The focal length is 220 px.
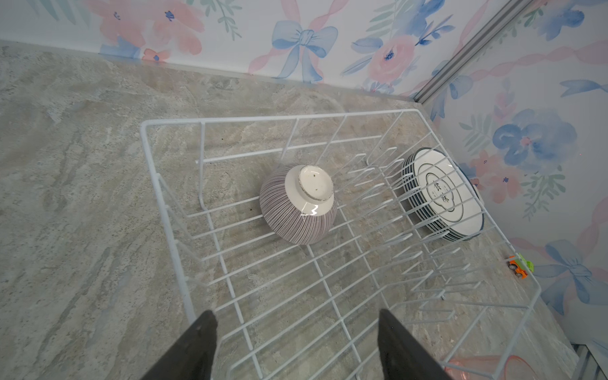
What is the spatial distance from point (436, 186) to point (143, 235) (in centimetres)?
53.8

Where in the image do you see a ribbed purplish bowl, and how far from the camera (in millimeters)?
(299,203), 268 millimeters

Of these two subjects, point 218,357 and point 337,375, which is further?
point 337,375

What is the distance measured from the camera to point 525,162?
0.60 meters

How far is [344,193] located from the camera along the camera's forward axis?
0.41m

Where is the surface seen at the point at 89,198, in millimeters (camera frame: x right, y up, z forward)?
(-234, -9, 236)

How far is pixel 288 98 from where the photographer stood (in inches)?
18.07

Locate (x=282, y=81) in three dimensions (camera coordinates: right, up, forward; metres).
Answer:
(-0.048, 0.221, 0.490)

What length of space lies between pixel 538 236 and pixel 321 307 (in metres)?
0.65

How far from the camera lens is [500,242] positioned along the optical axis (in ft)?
1.75

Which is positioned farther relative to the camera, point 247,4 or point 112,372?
point 247,4

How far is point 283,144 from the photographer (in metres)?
0.40

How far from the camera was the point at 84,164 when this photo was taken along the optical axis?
0.25m

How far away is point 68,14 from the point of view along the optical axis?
28.6 centimetres

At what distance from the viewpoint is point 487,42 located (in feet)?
2.07

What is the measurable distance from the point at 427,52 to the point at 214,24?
55.4 centimetres

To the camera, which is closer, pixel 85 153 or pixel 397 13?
pixel 85 153

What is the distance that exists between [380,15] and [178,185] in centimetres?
50.0
